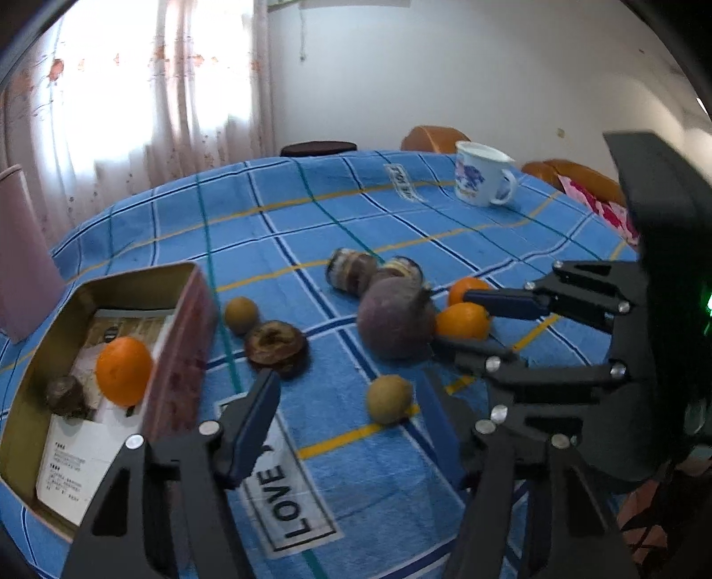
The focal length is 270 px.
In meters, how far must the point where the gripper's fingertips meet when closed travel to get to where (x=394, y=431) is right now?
0.041

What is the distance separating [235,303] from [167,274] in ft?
0.212

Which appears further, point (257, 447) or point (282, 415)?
point (282, 415)

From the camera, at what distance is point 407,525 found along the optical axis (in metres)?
0.092

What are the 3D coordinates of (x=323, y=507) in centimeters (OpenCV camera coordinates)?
(-1.2, 9.4, 10.0)

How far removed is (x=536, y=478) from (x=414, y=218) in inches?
12.84

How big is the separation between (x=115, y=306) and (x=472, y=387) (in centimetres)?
30.1

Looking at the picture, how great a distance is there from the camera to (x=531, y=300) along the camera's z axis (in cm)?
12.7

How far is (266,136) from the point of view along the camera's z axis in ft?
6.312

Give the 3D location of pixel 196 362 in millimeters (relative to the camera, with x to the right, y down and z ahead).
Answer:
(-94, 36, 148)

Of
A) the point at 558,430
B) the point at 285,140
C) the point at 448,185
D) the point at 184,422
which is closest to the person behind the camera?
the point at 558,430

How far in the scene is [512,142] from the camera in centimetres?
190.2

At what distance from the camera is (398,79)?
67.49 inches

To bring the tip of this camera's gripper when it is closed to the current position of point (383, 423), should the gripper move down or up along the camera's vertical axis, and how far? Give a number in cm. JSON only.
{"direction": "down", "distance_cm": 2.6}

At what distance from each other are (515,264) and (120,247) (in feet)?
1.667

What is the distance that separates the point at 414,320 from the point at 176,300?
18.6cm

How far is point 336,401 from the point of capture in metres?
0.147

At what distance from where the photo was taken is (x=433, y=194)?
0.420 m

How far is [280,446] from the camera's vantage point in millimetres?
124

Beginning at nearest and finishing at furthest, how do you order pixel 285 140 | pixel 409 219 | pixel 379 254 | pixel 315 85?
pixel 379 254 < pixel 409 219 < pixel 315 85 < pixel 285 140

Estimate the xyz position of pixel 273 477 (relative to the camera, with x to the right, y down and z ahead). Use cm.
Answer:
(-3.7, 8.5, 11.0)

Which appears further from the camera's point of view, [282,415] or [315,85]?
[315,85]

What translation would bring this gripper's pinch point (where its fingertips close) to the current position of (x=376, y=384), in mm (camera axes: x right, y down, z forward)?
(14, 6, 2)

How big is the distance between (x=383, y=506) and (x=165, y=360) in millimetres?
128

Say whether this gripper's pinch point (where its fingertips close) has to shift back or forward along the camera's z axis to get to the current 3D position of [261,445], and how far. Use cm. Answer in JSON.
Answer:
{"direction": "back", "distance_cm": 4.6}

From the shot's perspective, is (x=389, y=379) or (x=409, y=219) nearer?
(x=389, y=379)

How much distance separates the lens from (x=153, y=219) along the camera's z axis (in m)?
0.301
